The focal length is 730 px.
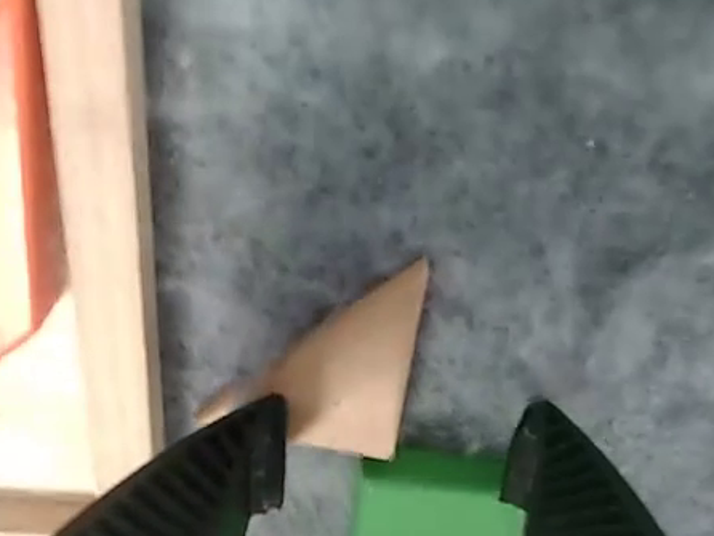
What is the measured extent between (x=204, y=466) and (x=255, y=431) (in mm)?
11

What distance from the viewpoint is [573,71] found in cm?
9.9

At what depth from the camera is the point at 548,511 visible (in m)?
0.096

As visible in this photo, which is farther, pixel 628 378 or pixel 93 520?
pixel 628 378

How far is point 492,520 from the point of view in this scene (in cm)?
12.7

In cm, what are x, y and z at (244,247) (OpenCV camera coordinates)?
(-1.7, -0.3, 11.2)

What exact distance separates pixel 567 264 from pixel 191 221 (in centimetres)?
5.8

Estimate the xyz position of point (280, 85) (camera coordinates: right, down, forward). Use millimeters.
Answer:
(-10, -25, 99)

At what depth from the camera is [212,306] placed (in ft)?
0.383

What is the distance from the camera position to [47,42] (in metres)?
0.087

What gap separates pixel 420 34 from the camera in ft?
0.316

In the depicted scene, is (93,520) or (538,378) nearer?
(93,520)

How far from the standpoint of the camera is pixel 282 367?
0.118 meters

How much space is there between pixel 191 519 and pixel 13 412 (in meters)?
0.048

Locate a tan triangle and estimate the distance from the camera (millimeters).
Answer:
[352, 372], 116 millimeters

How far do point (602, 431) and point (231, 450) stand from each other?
0.218 ft

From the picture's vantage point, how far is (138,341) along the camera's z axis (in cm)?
10.9

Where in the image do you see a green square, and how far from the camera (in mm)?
(428, 530), 127 mm

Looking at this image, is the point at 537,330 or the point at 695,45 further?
the point at 537,330
